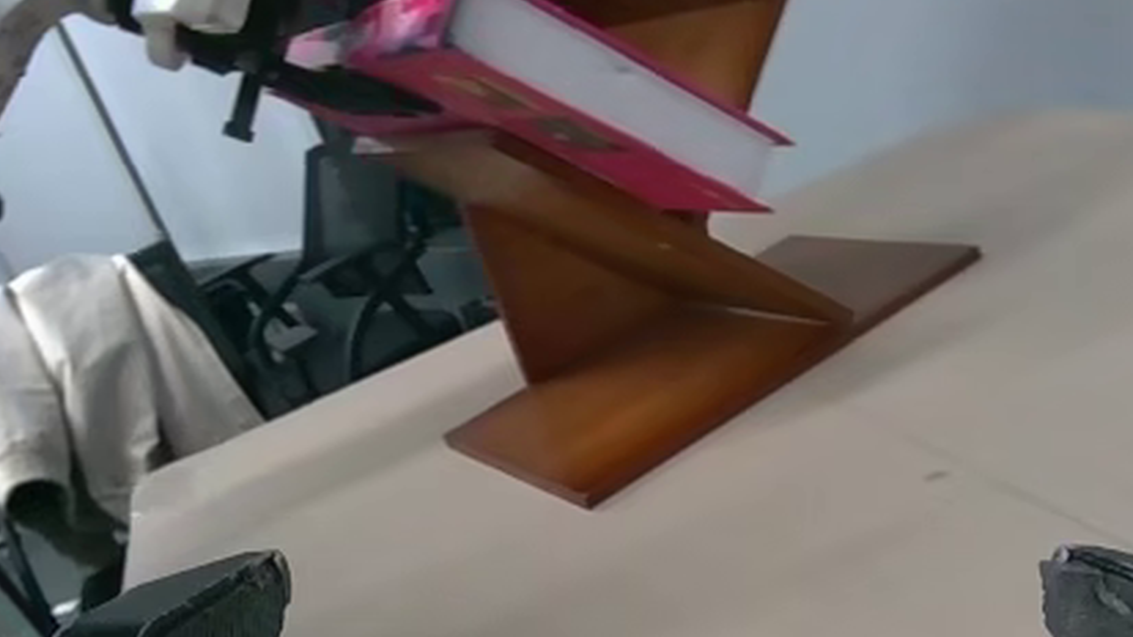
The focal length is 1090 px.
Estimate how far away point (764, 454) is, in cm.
51.1
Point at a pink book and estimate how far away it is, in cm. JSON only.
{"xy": [462, 39], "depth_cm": 38.4}
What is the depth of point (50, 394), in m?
1.507
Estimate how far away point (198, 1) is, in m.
0.399
